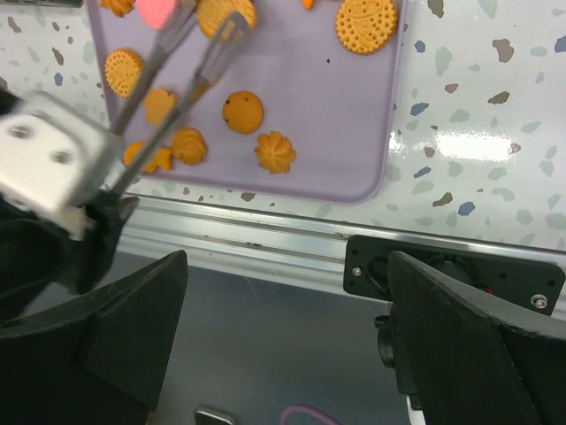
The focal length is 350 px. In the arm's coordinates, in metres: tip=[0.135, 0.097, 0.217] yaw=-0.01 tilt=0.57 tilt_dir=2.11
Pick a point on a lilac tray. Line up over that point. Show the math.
Lilac tray: at (325, 95)
Where the gripper would land: (357, 155)
Offset right in the picture ≈ -0.033 m
Offset up in the picture ≈ 0.055 m
Picture right, in the arm's axes = (cos(yaw), sin(yaw)) = (cos(-0.01), sin(-0.01)) = (1.000, -0.010)
Picture up, in the arm's axes = (-sin(yaw), cos(yaw)) = (0.010, 1.000)
Move = offset right × picture right + offset up × picture up = -0.033 × (1.000, -0.010) + 0.055 × (0.010, 1.000) = (-0.032, 0.055) m
New position = tip + move = (0.135, 0.097) + (-0.032, 0.055) = (0.103, 0.152) m
Distance to move = √((-0.032)² + 0.055²) = 0.064 m
Lined up to begin with (within 0.02 m)? 0.064 ≥ 0.02, so no
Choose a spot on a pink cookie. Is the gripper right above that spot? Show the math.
Pink cookie: at (152, 18)
Where the gripper would land: (357, 155)
Offset right in the picture ≈ -0.202 m
Offset up in the picture ≈ 0.123 m
Picture right, in the arm's axes = (cos(yaw), sin(yaw)) = (cos(-0.01), sin(-0.01)) = (1.000, -0.010)
Picture up, in the arm's axes = (-sin(yaw), cos(yaw)) = (0.010, 1.000)
Move = offset right × picture right + offset up × picture up = -0.202 × (1.000, -0.010) + 0.123 × (0.010, 1.000) = (-0.201, 0.125) m
New position = tip + move = (0.135, 0.097) + (-0.201, 0.125) = (-0.066, 0.222) m
Distance to move = √((-0.201)² + 0.125²) = 0.237 m
Lined up (within 0.02 m)? 0.237 ≥ 0.02, so no
